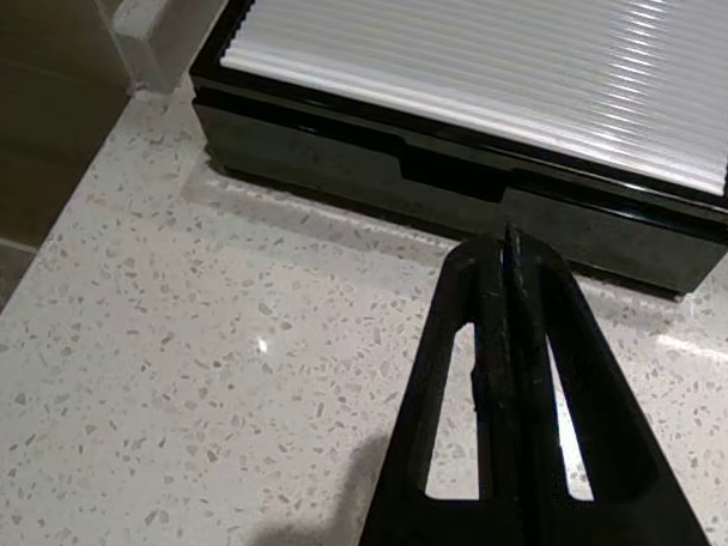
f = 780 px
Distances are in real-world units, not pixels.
* **point-to-point distance the point at <291, 232>–the point at <88, 457>:** 12 cm
* **Distance (the point at <44, 343>, the point at <353, 20>):** 18 cm
* **the point at <121, 129> or the point at <88, 457> nearer camera:** the point at <88, 457>
* **camera depth of the point at <147, 29>:** 36 cm
* **the point at <44, 343> z distance from camera:** 33 cm
* **the point at <353, 20> depth value:** 32 cm
* **estimated depth of the point at <291, 232>:** 35 cm
